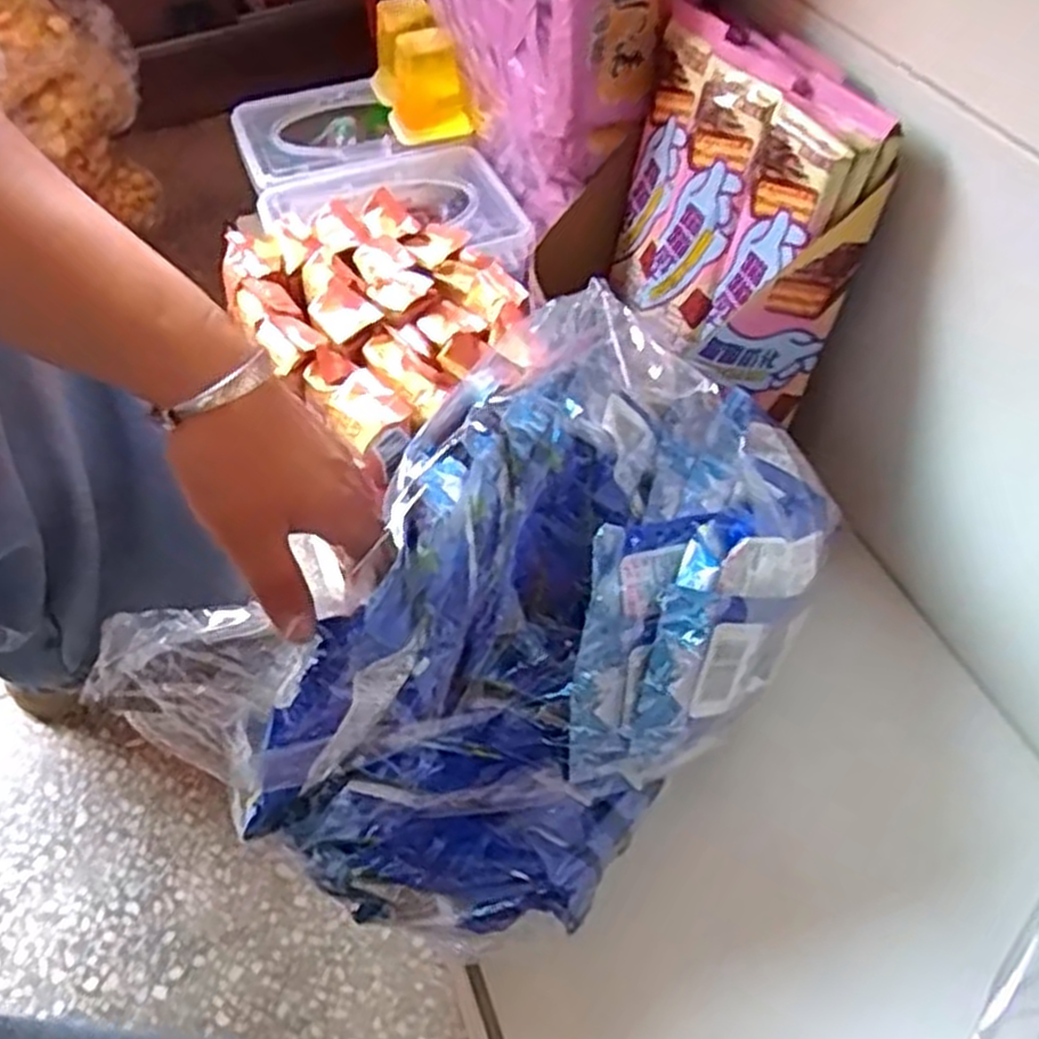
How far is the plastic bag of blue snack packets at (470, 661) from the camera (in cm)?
45.6
